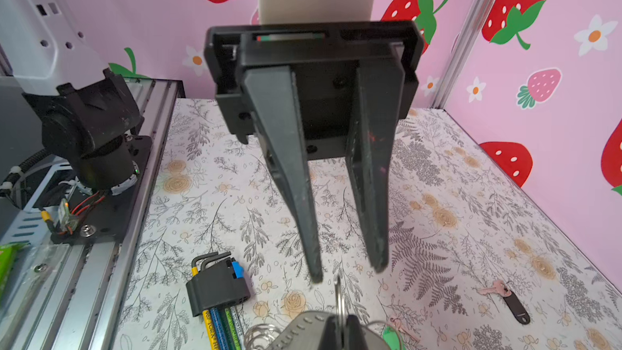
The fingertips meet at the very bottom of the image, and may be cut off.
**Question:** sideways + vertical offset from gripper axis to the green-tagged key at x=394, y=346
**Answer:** Right by 6.2 cm / down by 21.7 cm

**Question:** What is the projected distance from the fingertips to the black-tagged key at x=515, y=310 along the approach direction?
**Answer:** About 19.7 cm

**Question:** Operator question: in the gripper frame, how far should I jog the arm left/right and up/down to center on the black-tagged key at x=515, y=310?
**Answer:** Right by 24.9 cm / down by 24.0 cm

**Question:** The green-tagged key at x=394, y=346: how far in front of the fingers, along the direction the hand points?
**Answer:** About 13.5 cm

